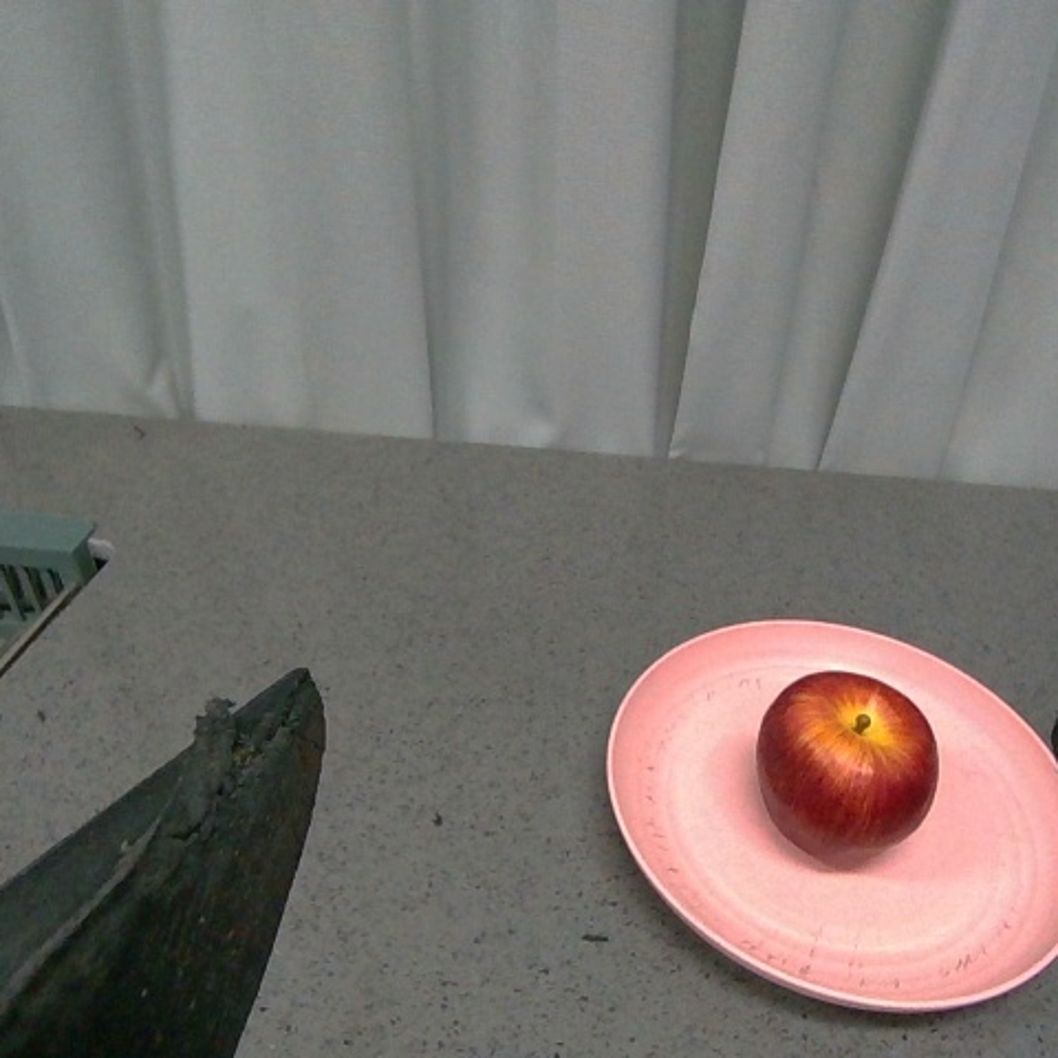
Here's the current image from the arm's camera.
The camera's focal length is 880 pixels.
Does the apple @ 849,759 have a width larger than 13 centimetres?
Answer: No
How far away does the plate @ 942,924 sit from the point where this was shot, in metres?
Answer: 0.382 metres, roughly.
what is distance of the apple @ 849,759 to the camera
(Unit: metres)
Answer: 0.370 metres.
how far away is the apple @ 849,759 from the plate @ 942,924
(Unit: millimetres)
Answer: 89 millimetres
